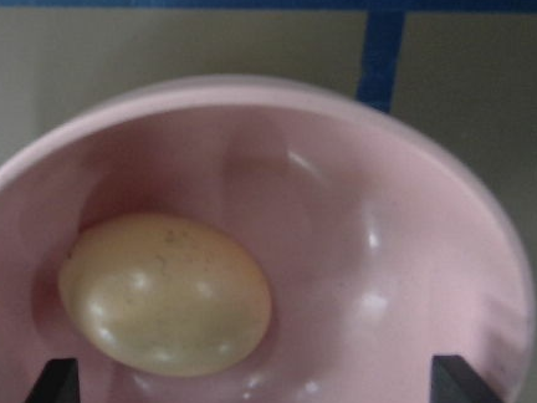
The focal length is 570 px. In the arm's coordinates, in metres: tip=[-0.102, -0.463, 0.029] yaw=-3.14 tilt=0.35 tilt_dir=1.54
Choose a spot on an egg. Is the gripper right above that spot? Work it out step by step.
Egg: pixel (159, 289)
Where the gripper would land: (244, 297)
Gap right in the picture ≈ -0.024 m
Gap up in the picture ≈ 0.030 m
Picture right, in the arm's axes = (cos(yaw), sin(yaw)) = (cos(-3.14), sin(-3.14)) = (-1.000, -0.002)
Picture up, in the arm's axes = (-sin(yaw), cos(yaw)) = (0.002, -1.000)
Move = gap right × picture right + gap up × picture up = -0.024 × (-1.000, -0.002) + 0.030 × (0.002, -1.000) = (0.024, -0.030) m
Goal = tip + move = (-0.102, -0.463) + (0.024, -0.030) = (-0.078, -0.493) m
Length of the move = √(0.024² + (-0.030)²) = 0.038 m
Lined up (within 0.02 m)? 0.038 ≥ 0.02, so no
